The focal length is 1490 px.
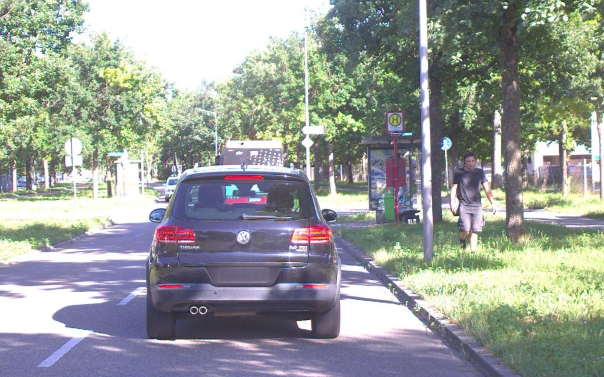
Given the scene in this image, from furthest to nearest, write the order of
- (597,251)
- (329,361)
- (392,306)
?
(597,251) → (392,306) → (329,361)

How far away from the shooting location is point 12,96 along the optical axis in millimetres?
43299

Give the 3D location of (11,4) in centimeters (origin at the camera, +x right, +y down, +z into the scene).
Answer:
(-838, -526, 4279)

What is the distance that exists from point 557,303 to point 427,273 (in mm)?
5988

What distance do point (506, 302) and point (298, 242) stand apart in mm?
2594

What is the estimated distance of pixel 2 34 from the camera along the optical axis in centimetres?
4423

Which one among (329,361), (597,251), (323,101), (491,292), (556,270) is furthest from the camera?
(323,101)

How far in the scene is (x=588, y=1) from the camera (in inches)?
944

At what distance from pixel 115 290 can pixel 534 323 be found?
874cm

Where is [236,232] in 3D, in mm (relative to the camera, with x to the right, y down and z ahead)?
(-572, 380, 12974)

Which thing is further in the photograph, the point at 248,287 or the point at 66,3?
the point at 66,3

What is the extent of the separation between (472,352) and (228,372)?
2468 mm

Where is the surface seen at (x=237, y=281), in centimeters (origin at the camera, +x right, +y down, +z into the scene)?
(-57, 81, 1304)

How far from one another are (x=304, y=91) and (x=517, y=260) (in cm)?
5386

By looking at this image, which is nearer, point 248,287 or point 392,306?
point 248,287

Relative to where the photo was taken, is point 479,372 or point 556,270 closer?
point 479,372

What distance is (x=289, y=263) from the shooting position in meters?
13.1

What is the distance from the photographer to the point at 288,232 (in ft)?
43.6

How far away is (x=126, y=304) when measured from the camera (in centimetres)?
1821

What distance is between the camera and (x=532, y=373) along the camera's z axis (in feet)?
34.2

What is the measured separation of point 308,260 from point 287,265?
0.22 metres

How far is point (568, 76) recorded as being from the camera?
37.1 metres

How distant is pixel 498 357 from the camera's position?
39.6 feet
